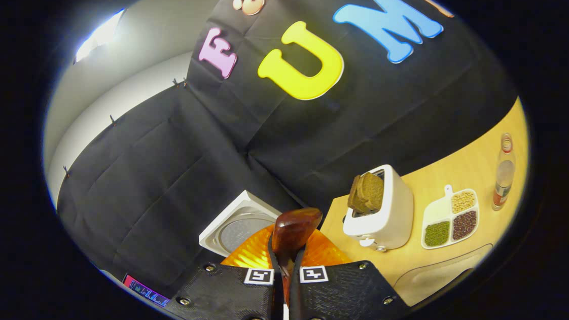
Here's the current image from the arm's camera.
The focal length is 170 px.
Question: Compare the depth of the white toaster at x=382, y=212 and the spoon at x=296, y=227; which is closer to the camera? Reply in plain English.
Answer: The nearer to the camera, of the white toaster at x=382, y=212 and the spoon at x=296, y=227, is the spoon.

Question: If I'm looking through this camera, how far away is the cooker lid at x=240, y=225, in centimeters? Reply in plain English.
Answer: From where the picture was taken, the cooker lid at x=240, y=225 is about 35.1 cm away.

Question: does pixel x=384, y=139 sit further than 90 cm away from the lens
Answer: No.

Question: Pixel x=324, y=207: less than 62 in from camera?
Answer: Yes.

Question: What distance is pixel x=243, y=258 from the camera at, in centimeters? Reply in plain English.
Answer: In camera coordinates, pixel x=243, y=258 has a depth of 8.4 cm.

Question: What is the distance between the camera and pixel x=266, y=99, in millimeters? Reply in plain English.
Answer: In this image, the depth of pixel x=266, y=99 is roughly 670 mm.

